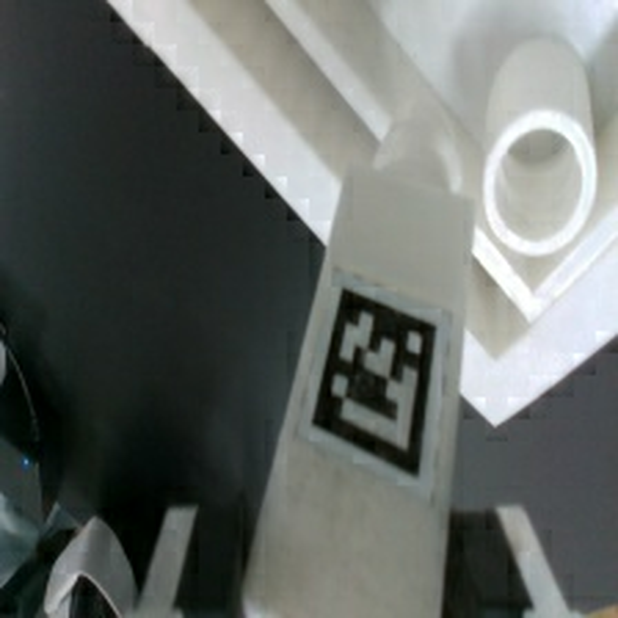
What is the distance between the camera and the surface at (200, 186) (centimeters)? around 23 centimeters
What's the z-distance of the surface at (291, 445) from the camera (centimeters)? around 8 centimeters
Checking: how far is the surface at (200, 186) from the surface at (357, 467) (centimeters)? around 18 centimeters
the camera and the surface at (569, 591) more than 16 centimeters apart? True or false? true
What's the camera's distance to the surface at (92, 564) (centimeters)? around 38 centimeters
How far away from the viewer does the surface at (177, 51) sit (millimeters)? around 163 millimeters
